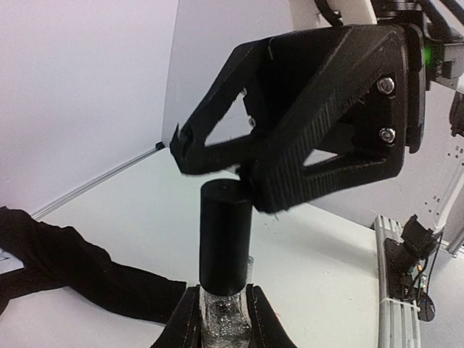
How much is the width of the black cap (metres)?
0.014 m.
Which is closer: the black sleeve cloth, the black cap?
The black cap.
